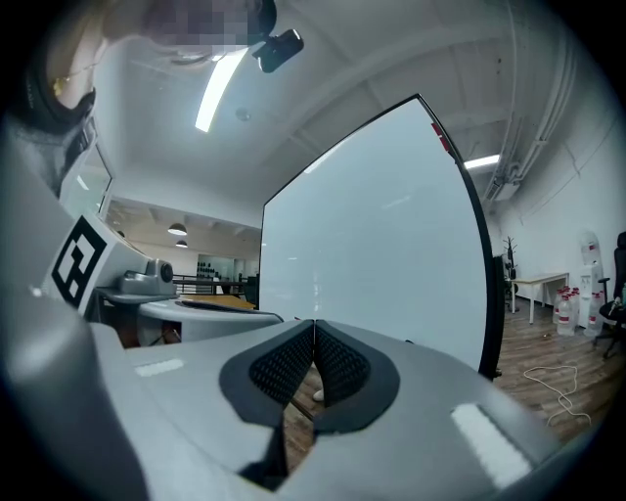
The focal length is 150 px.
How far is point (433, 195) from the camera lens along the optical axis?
1.006 ft

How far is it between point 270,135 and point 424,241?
2934 millimetres

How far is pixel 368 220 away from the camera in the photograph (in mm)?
461

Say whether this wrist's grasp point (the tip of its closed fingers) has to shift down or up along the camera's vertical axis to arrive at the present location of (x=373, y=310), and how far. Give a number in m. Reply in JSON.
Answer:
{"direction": "down", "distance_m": 0.140}

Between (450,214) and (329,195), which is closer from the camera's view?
(450,214)

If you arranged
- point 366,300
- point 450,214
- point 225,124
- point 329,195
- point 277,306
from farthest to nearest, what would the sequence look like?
1. point 225,124
2. point 277,306
3. point 329,195
4. point 366,300
5. point 450,214

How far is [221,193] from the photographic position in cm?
301.5

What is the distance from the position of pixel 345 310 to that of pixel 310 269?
0.24 m

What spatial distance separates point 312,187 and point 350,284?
51.0cm

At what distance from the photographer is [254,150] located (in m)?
2.41

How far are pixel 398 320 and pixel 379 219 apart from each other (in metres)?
0.30

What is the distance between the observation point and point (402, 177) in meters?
0.38

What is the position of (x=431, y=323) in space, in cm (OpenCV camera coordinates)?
(29.0, 18.6, 28.3)

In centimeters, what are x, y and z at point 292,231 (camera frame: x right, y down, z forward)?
(-11.9, -9.3, 81.6)

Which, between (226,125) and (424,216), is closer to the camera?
(424,216)

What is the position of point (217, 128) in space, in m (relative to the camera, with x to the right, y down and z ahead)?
(-1.599, -1.979, 1.782)

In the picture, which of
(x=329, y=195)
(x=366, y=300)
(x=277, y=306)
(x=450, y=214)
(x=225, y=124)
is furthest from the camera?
(x=225, y=124)

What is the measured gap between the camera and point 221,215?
2.93m

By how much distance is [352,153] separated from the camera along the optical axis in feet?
1.75

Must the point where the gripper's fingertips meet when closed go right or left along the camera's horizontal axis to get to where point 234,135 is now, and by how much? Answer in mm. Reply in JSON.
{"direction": "left", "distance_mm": 1376}

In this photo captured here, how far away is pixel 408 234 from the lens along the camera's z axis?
0.36m

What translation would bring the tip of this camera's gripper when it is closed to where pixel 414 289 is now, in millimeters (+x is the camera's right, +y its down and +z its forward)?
(266, 54, 226)

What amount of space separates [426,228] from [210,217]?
11.737ft

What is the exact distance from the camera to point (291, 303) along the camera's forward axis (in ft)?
2.43

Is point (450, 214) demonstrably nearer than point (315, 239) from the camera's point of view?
Yes

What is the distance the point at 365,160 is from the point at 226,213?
3.37 metres

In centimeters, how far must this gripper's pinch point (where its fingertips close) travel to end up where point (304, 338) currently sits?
1.8
